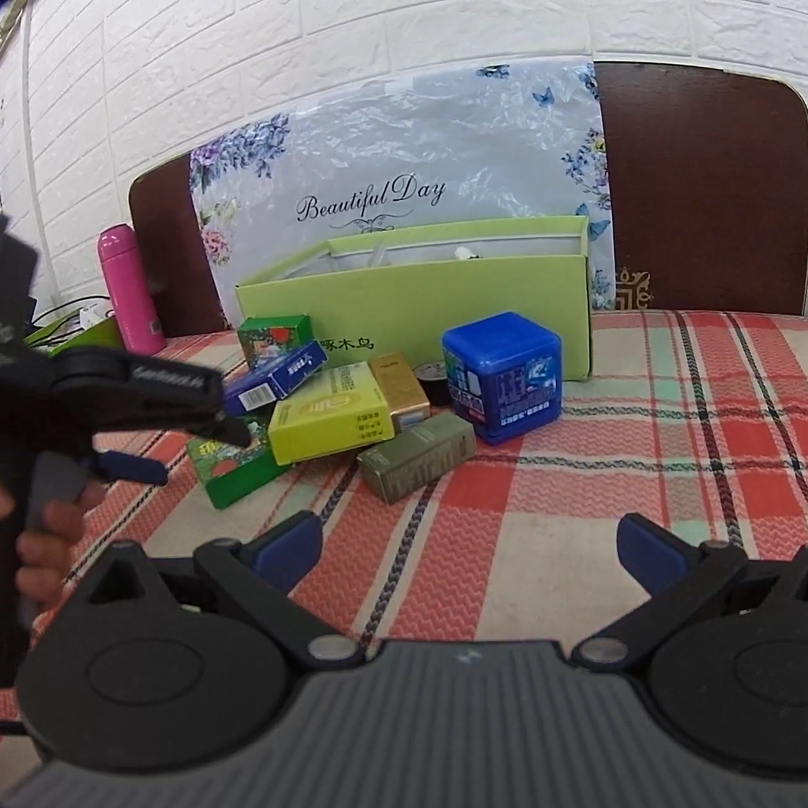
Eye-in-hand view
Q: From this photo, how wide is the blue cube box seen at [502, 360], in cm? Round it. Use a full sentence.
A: The blue cube box seen at [502, 360] is roughly 7 cm across.
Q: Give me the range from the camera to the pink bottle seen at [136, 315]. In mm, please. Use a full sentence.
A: From the viewpoint of this photo, the pink bottle seen at [136, 315] is 519 mm away.
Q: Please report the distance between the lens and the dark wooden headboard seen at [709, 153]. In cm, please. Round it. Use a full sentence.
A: Seen from the camera, the dark wooden headboard seen at [709, 153] lies at a depth of 34 cm.
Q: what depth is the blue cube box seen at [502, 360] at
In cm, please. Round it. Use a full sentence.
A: The camera is separated from the blue cube box seen at [502, 360] by 24 cm.
